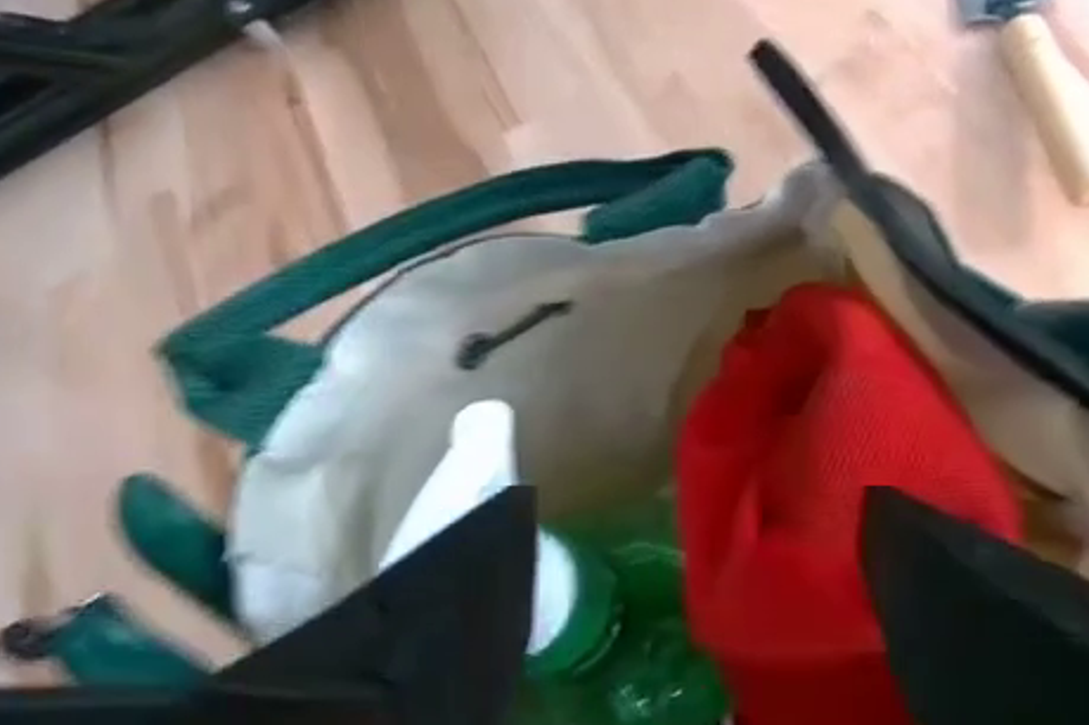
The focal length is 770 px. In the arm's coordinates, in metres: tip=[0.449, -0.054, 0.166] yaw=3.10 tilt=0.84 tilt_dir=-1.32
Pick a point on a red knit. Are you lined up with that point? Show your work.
Red knit: pixel (827, 418)
Spot straight below the gripper: (741, 542)
Offset right in the picture ≈ 0.016 m
Offset up in the picture ≈ 0.019 m
Picture right, in the arm's axes = (cos(yaw), sin(yaw)) = (cos(3.10), sin(3.10)) = (-0.999, 0.042)
Picture up, in the arm's axes = (-sin(yaw), cos(yaw)) = (-0.042, -0.999)
Move = offset right × picture right + offset up × picture up = 0.016 × (-0.999, 0.042) + 0.019 × (-0.042, -0.999) = (-0.017, -0.018) m
New position = tip + move = (0.449, -0.054) + (-0.017, -0.018) = (0.432, -0.072) m
Length of the move = √((-0.017)² + (-0.018)²) = 0.025 m
Lined up (within 0.02 m)? 0.025 ≥ 0.02, so no
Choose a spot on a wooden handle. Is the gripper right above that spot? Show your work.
Wooden handle: pixel (1033, 53)
Spot straight below the gripper: (741, 542)
Offset right in the picture ≈ 0.103 m
Offset up in the picture ≈ 0.214 m
Picture right, in the arm's axes = (cos(yaw), sin(yaw)) = (cos(3.10), sin(3.10)) = (-0.999, 0.042)
Picture up, in the arm's axes = (-sin(yaw), cos(yaw)) = (-0.042, -0.999)
Move = offset right × picture right + offset up × picture up = 0.103 × (-0.999, 0.042) + 0.214 × (-0.042, -0.999) = (-0.112, -0.209) m
New position = tip + move = (0.449, -0.054) + (-0.112, -0.209) = (0.337, -0.263) m
Length of the move = √((-0.112)² + (-0.209)²) = 0.237 m
Lined up (within 0.02 m)? 0.237 ≥ 0.02, so no
